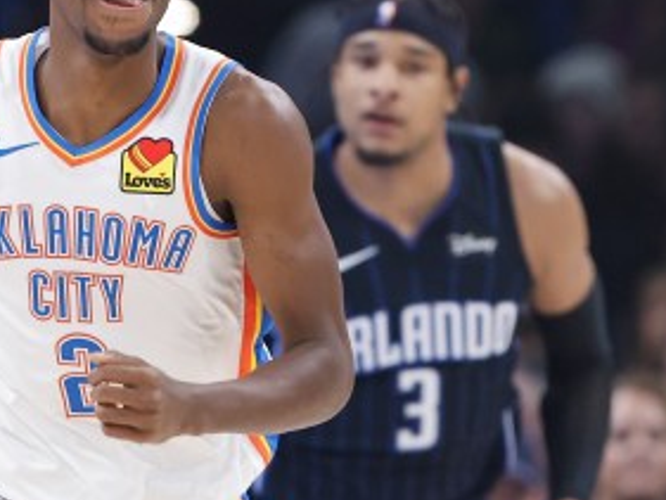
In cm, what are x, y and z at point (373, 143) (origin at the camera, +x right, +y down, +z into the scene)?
(9, -24, 1455)

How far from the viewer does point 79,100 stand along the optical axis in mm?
11695

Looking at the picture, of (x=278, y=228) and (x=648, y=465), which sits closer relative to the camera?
(x=278, y=228)

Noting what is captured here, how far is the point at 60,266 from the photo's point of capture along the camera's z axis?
11.6 metres

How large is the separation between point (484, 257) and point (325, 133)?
0.59m

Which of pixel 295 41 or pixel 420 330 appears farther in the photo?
pixel 295 41

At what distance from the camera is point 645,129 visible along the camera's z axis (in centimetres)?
2546

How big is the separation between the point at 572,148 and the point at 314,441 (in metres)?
10.7

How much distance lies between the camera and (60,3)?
459 inches

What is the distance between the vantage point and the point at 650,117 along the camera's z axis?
25.6m

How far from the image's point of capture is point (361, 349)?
1448cm

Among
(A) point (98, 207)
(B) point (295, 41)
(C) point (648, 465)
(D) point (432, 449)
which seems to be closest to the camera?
(A) point (98, 207)

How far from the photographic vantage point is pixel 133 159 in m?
11.6

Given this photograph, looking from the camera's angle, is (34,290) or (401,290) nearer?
(34,290)

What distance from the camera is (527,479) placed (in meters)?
18.2

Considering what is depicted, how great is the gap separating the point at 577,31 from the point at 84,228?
1581 cm

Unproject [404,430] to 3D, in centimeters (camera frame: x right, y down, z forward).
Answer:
(16, 40, 1449)

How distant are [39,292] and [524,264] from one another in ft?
11.0

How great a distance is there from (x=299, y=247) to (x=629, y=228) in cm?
1351

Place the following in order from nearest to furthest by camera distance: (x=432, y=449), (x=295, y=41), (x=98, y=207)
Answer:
(x=98, y=207) < (x=432, y=449) < (x=295, y=41)

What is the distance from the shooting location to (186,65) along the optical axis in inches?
467

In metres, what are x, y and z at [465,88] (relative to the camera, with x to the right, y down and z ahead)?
(0.32, -0.38, 15.42)

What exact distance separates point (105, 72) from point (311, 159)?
0.41 metres
